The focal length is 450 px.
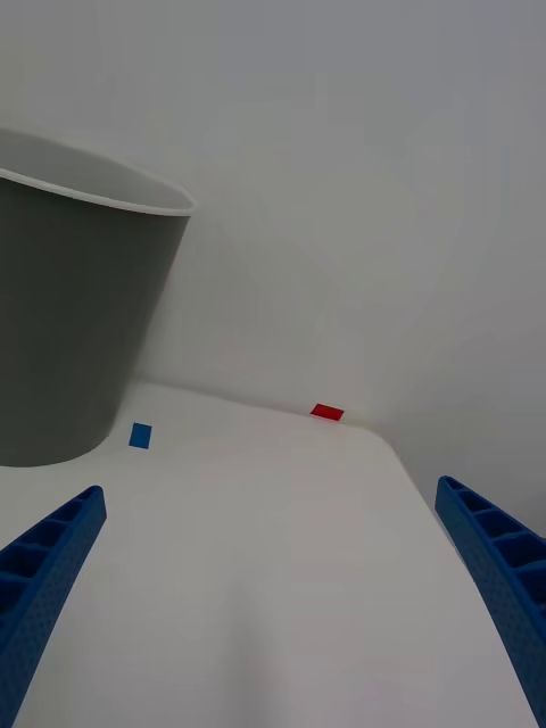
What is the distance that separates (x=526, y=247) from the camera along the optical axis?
0.51 meters

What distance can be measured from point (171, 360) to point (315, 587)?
29.8 centimetres

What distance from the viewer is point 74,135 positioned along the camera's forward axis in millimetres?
391

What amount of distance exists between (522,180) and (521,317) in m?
0.17

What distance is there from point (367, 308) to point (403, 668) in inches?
14.19

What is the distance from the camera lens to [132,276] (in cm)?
30.8

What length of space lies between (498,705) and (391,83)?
0.52 m

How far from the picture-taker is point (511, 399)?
64.0 cm

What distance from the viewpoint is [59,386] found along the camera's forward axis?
33.1 cm

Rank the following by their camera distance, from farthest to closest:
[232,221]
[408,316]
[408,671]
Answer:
[408,316]
[232,221]
[408,671]

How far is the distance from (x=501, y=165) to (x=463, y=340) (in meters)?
0.21

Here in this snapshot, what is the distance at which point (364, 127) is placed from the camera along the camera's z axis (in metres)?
0.42

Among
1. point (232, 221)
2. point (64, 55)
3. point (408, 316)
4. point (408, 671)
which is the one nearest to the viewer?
point (408, 671)

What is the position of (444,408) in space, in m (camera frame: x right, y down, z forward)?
(0.248, 0.063, 0.638)

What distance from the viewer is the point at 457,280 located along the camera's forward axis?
20.79 inches

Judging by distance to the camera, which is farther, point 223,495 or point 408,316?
point 408,316

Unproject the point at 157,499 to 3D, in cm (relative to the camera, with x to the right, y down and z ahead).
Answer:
(-9.8, 11.6, 38.3)

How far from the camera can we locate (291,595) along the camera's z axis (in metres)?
0.35

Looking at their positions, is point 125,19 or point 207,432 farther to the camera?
point 207,432

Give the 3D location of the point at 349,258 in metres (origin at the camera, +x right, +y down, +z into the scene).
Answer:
(0.087, -0.119, 0.498)

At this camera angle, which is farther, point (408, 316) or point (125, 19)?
point (408, 316)

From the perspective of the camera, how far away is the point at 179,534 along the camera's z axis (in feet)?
1.18

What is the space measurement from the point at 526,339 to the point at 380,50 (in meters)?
0.39
